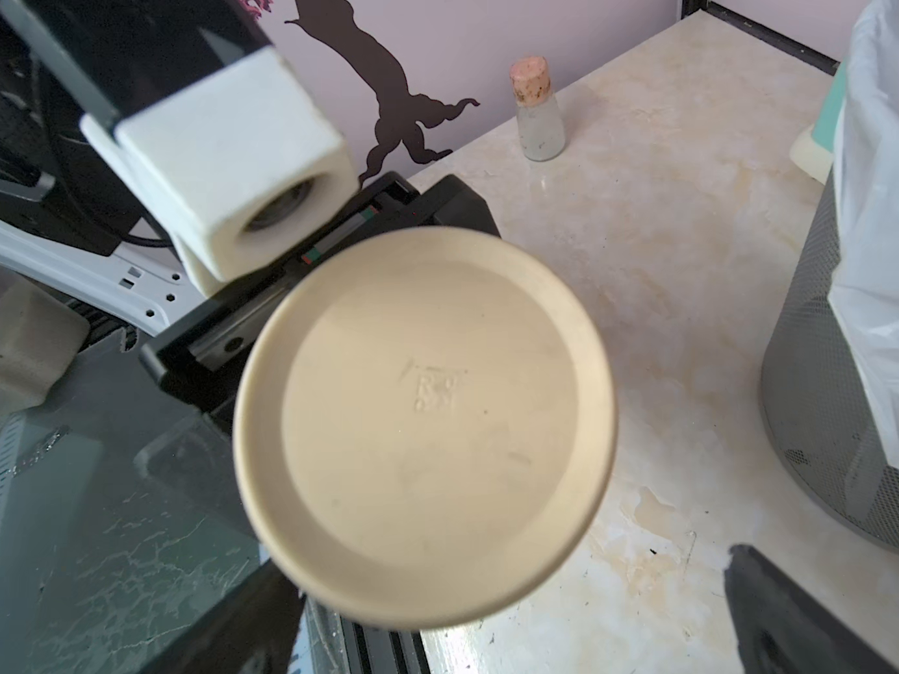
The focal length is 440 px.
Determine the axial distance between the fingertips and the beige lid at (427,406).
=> Around 16 mm.
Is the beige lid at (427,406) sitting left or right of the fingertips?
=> Left.
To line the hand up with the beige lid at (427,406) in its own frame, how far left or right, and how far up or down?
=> 20 mm to the left / 31 mm up.
